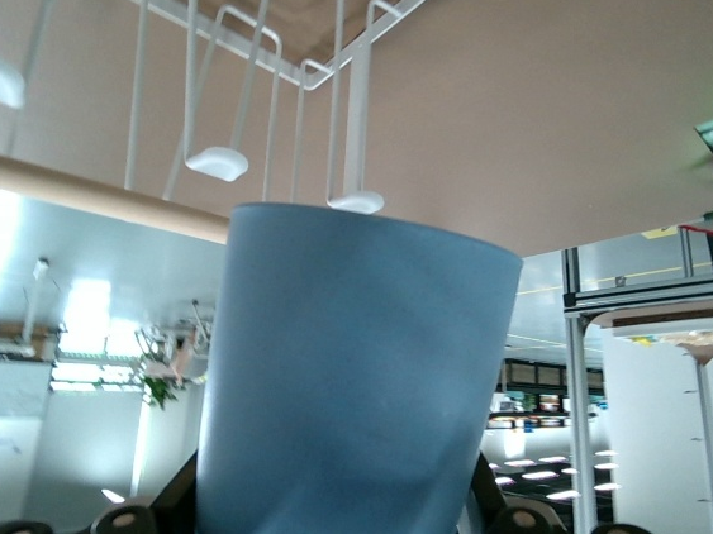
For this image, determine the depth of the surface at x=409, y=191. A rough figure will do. 60 cm
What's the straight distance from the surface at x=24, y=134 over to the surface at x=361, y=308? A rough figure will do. 55 cm
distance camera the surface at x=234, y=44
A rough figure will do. 36 cm
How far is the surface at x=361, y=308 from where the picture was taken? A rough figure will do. 10 cm
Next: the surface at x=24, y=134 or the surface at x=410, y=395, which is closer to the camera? the surface at x=410, y=395
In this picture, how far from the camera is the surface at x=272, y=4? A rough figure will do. 32 cm
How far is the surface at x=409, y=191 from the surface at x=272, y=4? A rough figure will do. 32 cm
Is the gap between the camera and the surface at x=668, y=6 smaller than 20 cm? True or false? false
